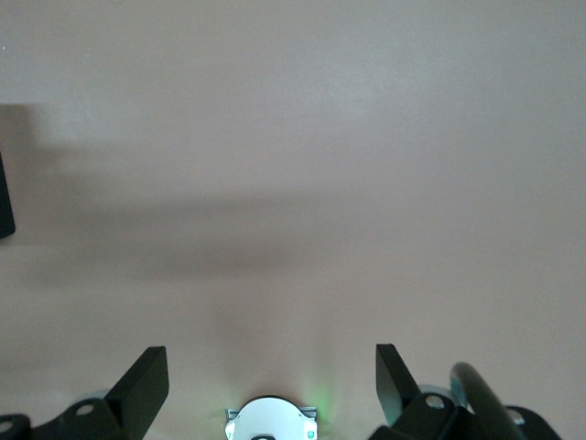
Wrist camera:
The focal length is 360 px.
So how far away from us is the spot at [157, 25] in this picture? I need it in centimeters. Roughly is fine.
56 cm.
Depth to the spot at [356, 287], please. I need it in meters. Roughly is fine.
0.65 m.
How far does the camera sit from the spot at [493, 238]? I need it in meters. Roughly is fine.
0.62 m.
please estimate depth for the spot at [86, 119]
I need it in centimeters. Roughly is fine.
60 cm.
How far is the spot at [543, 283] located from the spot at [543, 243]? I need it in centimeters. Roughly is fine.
8 cm.
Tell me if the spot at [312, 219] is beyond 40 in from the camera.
No.
